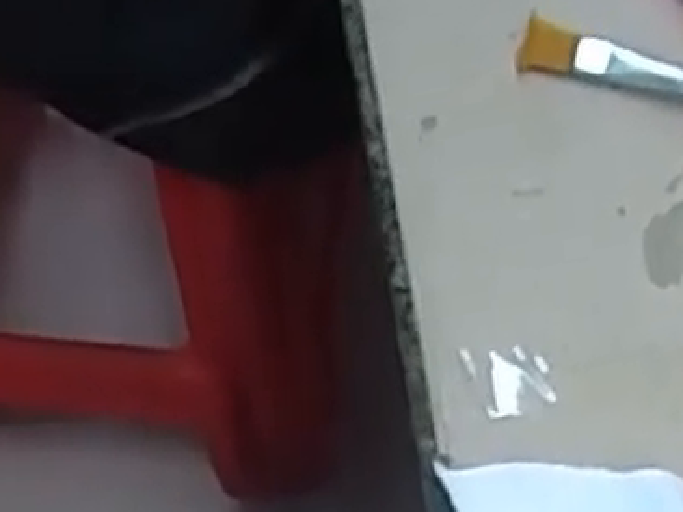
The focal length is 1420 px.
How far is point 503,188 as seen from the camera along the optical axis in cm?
34.7

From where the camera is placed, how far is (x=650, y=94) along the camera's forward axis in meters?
0.36

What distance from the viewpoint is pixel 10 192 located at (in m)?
1.24

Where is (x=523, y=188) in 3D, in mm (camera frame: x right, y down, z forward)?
(45, -17, 346)

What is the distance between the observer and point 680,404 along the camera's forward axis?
12.28 inches

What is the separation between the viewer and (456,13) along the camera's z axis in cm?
37.8

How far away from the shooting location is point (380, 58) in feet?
1.23

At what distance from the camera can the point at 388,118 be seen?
1.190 ft

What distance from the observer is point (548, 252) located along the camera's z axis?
1.105 ft

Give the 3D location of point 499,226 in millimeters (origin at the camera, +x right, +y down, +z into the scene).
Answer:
(38, -7, 342)

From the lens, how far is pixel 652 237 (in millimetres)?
342

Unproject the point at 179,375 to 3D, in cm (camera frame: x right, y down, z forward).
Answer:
(-10.6, 7.9, 95.4)
